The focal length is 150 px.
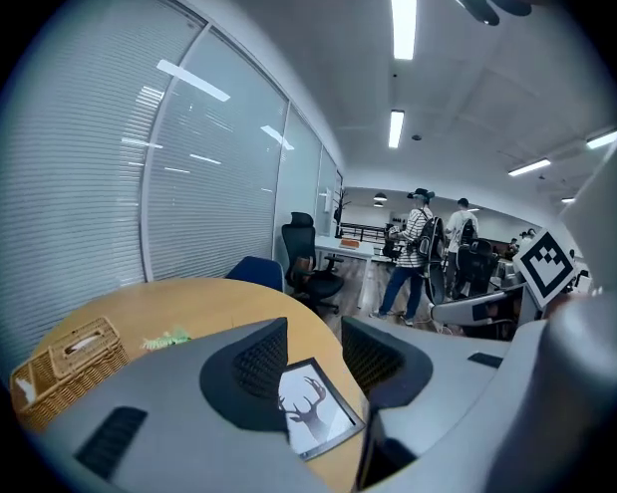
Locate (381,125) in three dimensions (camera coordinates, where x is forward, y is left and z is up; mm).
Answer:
(2656, -1650, 2761)

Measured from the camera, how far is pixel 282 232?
4.873 feet

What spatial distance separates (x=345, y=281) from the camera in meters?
2.65

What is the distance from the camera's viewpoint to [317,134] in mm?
1946

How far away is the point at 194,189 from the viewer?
691 millimetres

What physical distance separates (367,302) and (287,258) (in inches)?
50.12

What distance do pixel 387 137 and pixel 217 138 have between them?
402.0 centimetres

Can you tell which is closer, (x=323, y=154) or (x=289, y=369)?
(x=289, y=369)

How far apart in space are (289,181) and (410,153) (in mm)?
3980

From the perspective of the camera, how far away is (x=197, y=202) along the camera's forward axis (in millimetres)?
727

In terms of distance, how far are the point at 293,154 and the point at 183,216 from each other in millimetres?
1312

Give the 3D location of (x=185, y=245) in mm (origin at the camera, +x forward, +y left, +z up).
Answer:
(704, 682, 4)

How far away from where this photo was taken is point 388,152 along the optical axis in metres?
3.50

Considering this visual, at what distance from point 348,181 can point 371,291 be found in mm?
3173

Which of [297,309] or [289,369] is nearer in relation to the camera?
[289,369]

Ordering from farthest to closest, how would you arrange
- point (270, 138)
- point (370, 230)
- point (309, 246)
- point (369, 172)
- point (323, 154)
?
point (370, 230) → point (369, 172) → point (323, 154) → point (309, 246) → point (270, 138)

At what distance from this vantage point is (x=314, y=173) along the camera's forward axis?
2122 mm

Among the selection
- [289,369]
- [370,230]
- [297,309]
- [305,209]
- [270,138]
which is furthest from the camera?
[370,230]

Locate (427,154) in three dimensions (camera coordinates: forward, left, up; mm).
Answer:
(3126, -3312, 2572)

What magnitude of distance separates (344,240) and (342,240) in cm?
2.8

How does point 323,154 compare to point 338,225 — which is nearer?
point 323,154

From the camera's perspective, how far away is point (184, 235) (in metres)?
0.69

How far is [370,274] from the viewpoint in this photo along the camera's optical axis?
10.111ft
